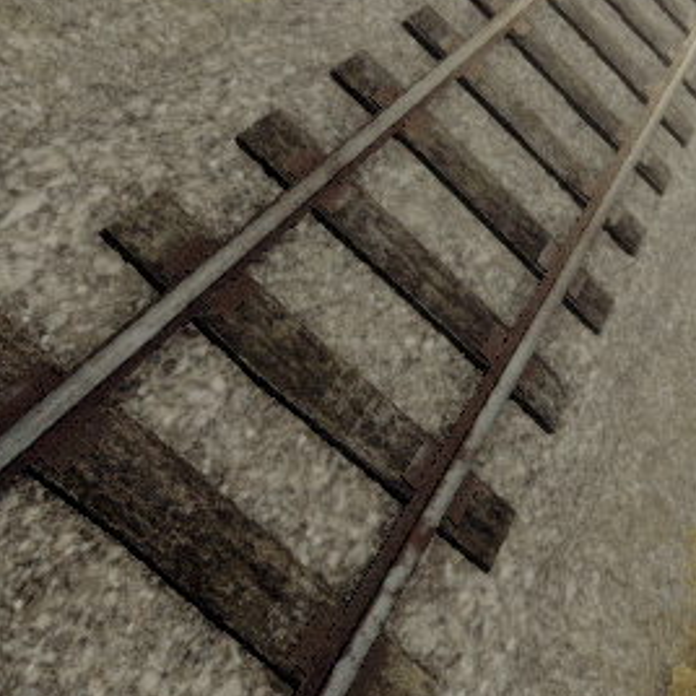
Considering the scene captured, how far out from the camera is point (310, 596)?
3.85 m

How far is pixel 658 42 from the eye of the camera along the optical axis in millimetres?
7956

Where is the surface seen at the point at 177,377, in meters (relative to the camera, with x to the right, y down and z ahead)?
(-0.71, 0.11, 4.05)

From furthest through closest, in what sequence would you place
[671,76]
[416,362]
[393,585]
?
[671,76] > [416,362] > [393,585]

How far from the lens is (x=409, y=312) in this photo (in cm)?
485

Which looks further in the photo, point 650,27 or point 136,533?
point 650,27

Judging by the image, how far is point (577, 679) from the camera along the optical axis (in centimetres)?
455

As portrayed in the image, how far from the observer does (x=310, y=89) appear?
523cm

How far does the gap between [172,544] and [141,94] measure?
2.44 m

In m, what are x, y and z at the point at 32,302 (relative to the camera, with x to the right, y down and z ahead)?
(-1.27, -0.22, 3.90)

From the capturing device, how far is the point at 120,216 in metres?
4.18

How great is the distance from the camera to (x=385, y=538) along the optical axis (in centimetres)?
420

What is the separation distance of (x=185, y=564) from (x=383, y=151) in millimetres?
2801

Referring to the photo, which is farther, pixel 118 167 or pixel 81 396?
pixel 118 167

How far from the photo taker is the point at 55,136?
174 inches

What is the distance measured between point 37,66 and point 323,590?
2.97m

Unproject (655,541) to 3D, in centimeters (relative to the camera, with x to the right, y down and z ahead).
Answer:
(200, 125, 524)

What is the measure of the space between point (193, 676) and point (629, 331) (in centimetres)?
368

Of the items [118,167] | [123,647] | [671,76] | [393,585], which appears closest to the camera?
[123,647]

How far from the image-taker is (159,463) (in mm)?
3794

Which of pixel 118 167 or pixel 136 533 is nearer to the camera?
pixel 136 533

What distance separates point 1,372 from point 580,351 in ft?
11.0

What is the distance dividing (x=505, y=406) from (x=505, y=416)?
0.24ft
